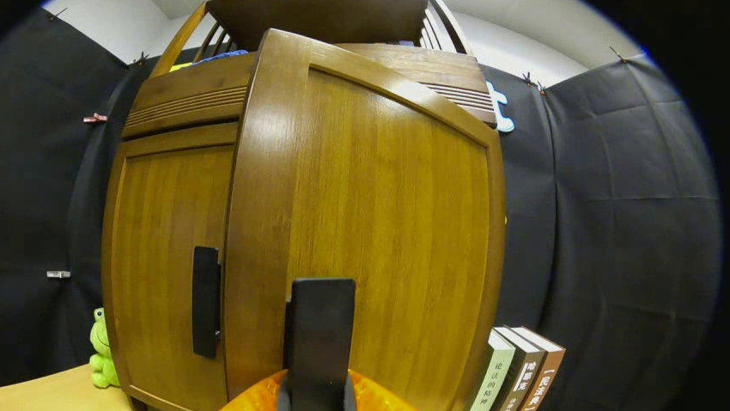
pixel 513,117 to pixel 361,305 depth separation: 23.6 inches
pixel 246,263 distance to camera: 4.4 inches
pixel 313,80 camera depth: 5.8 inches
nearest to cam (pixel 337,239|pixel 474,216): pixel 337,239
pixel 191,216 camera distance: 8.0 inches
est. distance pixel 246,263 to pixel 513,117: 35.5 inches
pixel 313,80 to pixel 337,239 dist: 4.2 inches
